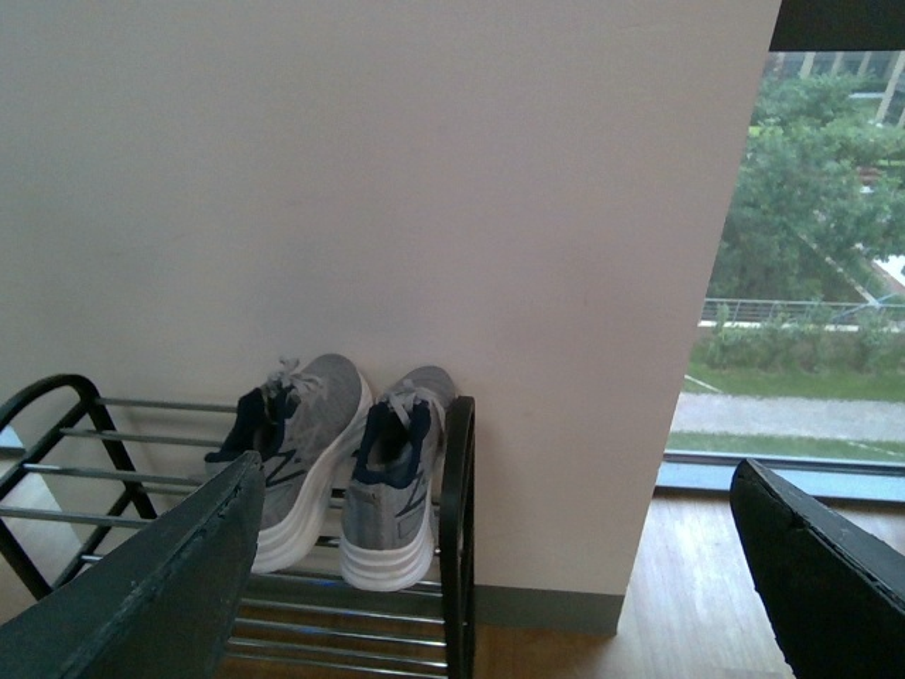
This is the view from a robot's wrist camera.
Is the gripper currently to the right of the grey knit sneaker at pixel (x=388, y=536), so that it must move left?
yep

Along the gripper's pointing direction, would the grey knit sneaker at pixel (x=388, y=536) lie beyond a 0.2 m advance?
yep

